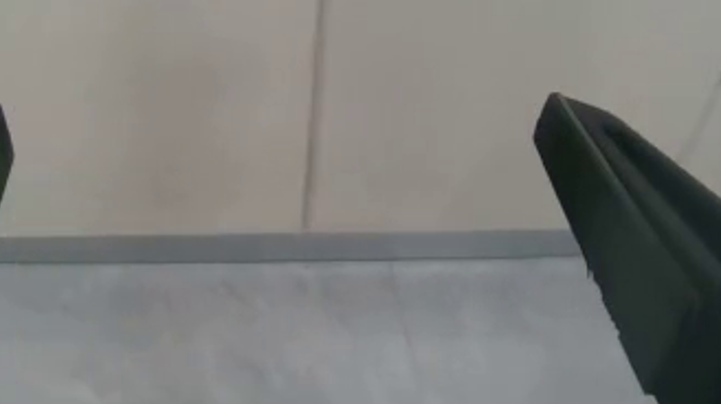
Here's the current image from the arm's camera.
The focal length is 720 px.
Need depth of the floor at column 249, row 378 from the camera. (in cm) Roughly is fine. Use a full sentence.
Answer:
The floor at column 249, row 378 appears at a camera distance of 82 centimeters.
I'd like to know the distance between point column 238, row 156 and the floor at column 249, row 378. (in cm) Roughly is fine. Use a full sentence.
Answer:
The straight-line distance between point column 238, row 156 and the floor at column 249, row 378 is 26 centimeters.
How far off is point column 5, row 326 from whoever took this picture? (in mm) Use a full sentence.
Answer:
From the lens, point column 5, row 326 is about 816 millimeters away.
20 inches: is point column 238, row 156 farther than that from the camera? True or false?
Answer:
true
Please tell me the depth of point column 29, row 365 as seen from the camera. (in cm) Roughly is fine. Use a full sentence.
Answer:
The depth of point column 29, row 365 is 79 centimeters.
